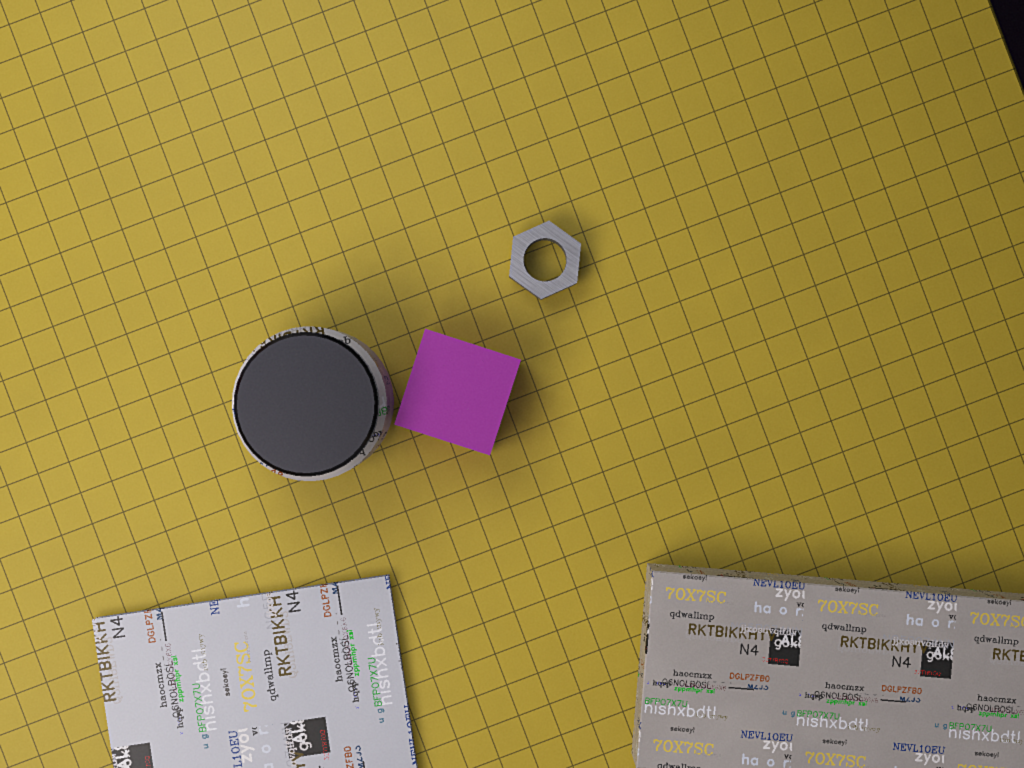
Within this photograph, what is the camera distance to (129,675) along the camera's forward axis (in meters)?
1.188

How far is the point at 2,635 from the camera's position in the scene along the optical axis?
1.198 m

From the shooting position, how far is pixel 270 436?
110.3cm

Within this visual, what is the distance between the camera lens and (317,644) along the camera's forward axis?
1188mm

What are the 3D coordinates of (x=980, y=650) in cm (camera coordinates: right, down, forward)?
(25.8, 14.7, 115.1)

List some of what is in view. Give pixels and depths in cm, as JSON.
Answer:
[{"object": "block", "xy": [457, 392], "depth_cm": 114.3}]

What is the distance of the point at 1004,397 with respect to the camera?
1.198m

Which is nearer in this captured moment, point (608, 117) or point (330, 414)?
point (330, 414)

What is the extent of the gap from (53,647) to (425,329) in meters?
0.287

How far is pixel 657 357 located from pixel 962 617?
224 mm

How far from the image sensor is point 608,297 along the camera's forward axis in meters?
1.197

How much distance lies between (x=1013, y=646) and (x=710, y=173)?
0.314m

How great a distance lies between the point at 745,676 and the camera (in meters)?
1.151

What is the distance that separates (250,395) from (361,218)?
14.7 centimetres

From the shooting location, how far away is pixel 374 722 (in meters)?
1.188

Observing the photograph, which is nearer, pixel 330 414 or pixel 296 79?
pixel 330 414

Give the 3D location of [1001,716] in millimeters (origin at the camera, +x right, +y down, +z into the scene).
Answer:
(270, 183, 1151)

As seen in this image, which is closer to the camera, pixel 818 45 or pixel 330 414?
pixel 330 414
